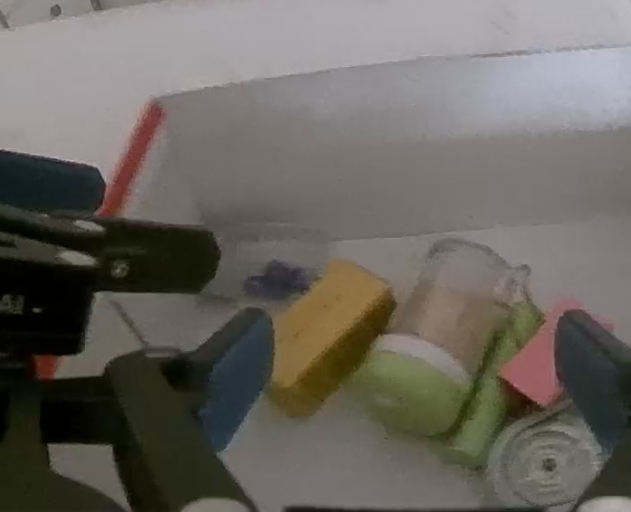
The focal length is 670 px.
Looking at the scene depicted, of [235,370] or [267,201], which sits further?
[267,201]

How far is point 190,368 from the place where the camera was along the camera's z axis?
0.107 metres

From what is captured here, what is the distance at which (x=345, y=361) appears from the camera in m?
0.298

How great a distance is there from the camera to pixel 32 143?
52.4cm

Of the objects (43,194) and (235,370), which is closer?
(235,370)

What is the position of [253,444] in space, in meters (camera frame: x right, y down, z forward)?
(-0.029, 0.085, 0.294)

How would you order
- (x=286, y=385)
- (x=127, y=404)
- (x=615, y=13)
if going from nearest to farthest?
(x=127, y=404)
(x=286, y=385)
(x=615, y=13)

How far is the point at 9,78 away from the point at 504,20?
1.576ft

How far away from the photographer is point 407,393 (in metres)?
0.255

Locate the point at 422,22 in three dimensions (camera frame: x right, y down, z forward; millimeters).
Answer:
(83, -186, 511)

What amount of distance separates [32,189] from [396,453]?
0.580 ft

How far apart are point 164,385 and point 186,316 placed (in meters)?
0.246

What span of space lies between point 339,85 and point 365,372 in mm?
126

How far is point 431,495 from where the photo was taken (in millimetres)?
260

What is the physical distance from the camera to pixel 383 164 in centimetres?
32.4

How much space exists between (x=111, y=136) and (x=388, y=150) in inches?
10.58

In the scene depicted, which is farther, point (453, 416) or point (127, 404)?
point (453, 416)

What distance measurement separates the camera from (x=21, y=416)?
3.16 inches

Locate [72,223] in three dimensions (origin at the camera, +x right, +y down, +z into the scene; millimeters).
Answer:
(-49, -5, 131)

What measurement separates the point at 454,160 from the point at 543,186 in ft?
0.158

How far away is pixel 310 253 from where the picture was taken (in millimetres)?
361

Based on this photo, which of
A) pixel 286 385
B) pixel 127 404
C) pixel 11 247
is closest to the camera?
pixel 127 404

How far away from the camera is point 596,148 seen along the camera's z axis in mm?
298
